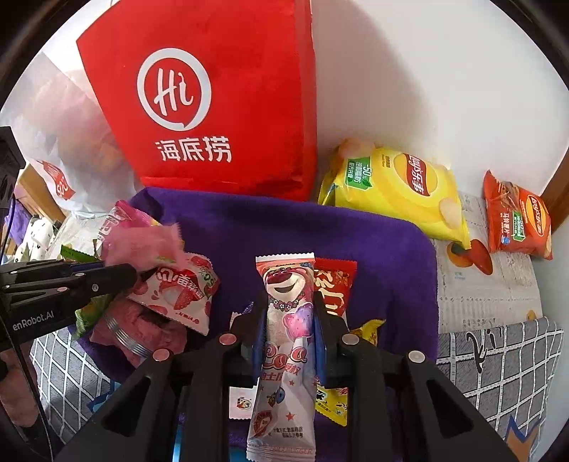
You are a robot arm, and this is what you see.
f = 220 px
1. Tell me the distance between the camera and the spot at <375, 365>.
0.063 m
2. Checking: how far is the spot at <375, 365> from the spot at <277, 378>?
0.042 m
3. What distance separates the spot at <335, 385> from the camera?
0.065 m
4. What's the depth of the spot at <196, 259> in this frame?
0.180 m
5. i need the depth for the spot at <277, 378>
0.081 m
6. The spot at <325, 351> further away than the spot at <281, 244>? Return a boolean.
False
